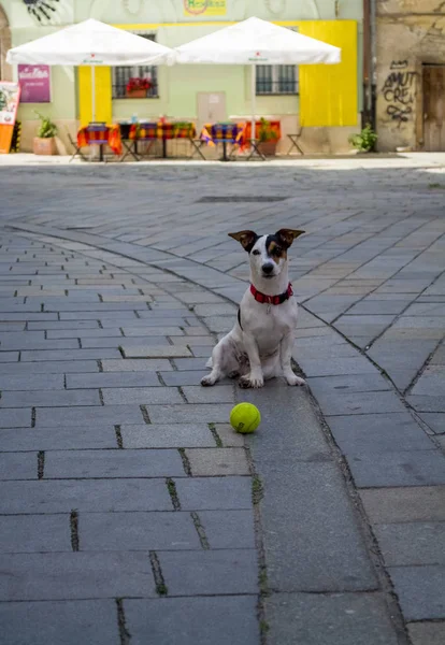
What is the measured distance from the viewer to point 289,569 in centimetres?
329

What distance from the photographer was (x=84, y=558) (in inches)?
132

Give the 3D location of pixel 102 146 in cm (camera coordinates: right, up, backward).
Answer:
(-249, 365, -2552)

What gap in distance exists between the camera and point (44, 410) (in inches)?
199

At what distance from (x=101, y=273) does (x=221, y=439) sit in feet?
15.2

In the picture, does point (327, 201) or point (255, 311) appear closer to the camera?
point (255, 311)

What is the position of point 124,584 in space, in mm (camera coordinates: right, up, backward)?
(-254, -676, -3172)

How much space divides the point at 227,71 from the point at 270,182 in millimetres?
9827

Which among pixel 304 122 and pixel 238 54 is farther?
pixel 304 122

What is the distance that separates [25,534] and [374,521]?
103cm

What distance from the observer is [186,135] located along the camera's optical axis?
25453 millimetres

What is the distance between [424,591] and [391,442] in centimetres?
141

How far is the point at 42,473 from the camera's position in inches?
164

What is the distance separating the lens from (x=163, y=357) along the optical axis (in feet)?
20.0

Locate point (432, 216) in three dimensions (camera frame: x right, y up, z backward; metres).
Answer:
(2.16, 1.09, -12.65)

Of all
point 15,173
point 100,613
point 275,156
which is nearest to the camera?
point 100,613

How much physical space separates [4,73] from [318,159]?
27.1 ft

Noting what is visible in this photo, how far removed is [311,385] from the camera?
17.9 ft

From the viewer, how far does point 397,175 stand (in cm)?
1927

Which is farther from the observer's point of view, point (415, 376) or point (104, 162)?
point (104, 162)

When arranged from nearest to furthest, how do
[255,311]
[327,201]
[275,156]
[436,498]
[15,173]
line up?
[436,498] < [255,311] < [327,201] < [15,173] < [275,156]

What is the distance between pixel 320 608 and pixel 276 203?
1143cm

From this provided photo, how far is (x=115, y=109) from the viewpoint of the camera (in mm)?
27906
